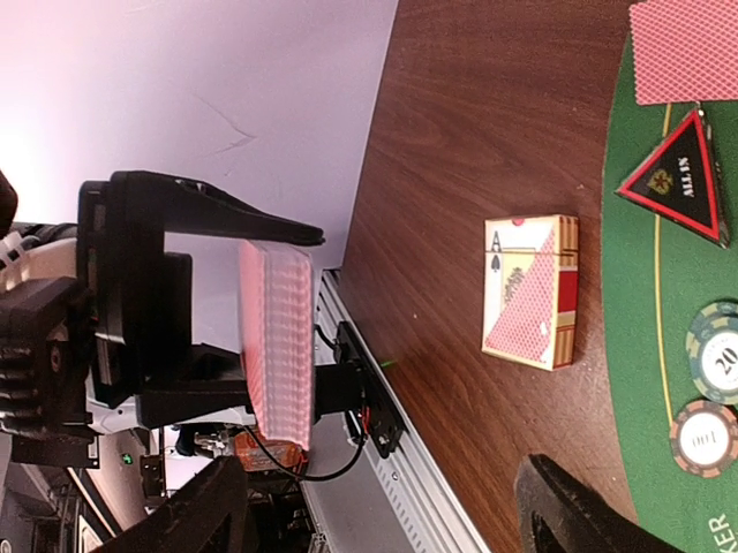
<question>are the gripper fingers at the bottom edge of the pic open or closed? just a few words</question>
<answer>open, spread apart</answer>
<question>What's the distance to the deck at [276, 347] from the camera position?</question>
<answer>11.1cm.</answer>
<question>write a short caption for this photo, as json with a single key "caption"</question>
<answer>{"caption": "a robot workspace with playing cards and poker chips on a wooden table"}</answer>
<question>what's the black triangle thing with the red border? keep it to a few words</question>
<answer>an "all in" poker marker</answer>
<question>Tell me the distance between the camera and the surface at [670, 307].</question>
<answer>15.5cm.</answer>
